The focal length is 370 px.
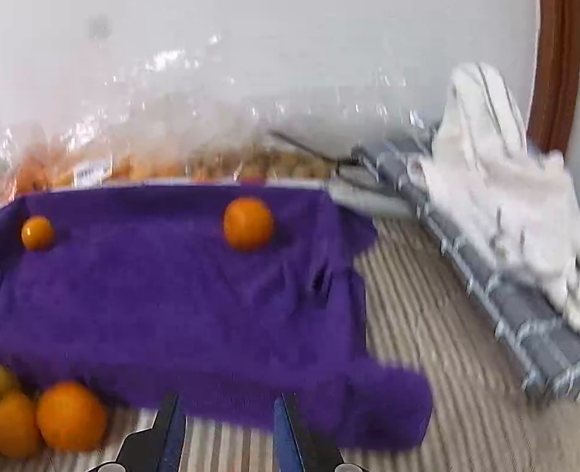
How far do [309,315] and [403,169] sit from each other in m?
0.184

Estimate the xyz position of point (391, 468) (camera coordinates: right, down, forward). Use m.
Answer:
(0.058, 0.116, 0.157)

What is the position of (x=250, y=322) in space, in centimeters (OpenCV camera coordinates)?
(-2.5, 5.5, 23.0)

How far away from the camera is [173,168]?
0.390 m

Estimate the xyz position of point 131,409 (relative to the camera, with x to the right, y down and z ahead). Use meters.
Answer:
(-0.089, 0.097, 0.176)

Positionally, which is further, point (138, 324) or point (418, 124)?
point (418, 124)

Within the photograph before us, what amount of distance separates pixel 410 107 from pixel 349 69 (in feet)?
0.340

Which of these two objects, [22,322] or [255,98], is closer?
[22,322]

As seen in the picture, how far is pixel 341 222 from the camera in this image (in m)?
0.298

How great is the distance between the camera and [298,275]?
0.265m

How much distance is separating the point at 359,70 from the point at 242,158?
8.23 inches

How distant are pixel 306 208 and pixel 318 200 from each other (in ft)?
0.043

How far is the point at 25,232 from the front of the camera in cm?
28.2

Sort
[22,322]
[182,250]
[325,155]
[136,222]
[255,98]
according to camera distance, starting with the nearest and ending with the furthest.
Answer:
[22,322] < [182,250] < [136,222] < [255,98] < [325,155]

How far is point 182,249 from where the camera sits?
29.9cm

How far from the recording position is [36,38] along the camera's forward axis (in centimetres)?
37.6

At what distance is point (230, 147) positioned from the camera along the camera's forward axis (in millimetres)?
391

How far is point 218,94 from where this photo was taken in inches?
15.89

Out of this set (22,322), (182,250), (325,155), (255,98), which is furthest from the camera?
(325,155)

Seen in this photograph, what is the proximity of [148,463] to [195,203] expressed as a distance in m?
0.283

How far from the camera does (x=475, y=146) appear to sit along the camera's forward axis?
0.958ft

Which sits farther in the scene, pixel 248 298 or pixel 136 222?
pixel 136 222

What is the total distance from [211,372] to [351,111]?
30.0cm
